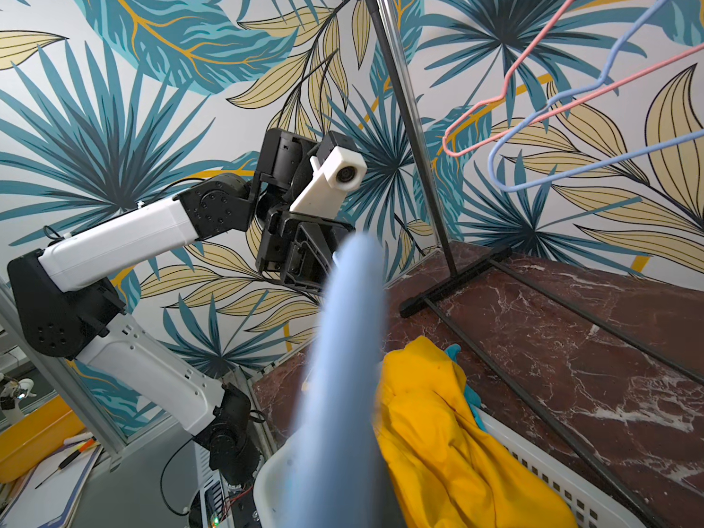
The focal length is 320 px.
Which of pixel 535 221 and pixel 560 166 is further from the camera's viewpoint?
pixel 535 221

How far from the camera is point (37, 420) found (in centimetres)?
83.8

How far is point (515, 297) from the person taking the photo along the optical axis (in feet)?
2.306

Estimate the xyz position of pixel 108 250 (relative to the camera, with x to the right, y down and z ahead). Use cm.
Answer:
(-28.7, -1.5, 36.6)

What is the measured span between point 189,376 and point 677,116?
833 millimetres

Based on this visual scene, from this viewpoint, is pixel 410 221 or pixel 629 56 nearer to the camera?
pixel 629 56

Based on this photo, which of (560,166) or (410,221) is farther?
(410,221)

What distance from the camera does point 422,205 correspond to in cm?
103.7

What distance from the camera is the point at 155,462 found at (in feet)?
2.161

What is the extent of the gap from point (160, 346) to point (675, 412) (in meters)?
0.702

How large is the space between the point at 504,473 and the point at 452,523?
0.330 ft

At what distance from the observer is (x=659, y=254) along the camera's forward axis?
1.979 feet

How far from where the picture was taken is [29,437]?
0.814m

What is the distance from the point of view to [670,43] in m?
0.470

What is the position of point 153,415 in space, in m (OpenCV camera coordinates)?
(-0.482, 0.342, 0.772)

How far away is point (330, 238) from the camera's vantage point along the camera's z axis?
0.320m

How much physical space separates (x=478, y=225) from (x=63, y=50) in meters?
1.005
